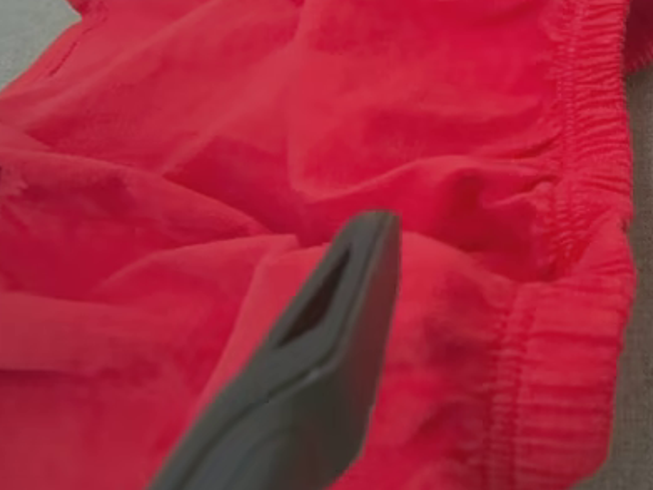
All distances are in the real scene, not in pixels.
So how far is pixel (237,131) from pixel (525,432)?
12.9 cm
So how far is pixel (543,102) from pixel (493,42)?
2.4 cm
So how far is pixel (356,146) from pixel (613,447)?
8.9 cm
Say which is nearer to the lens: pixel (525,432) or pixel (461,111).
pixel (525,432)
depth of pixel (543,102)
19.0 cm
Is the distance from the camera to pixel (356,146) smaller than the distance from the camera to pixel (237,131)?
yes
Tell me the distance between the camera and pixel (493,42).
20.3 cm
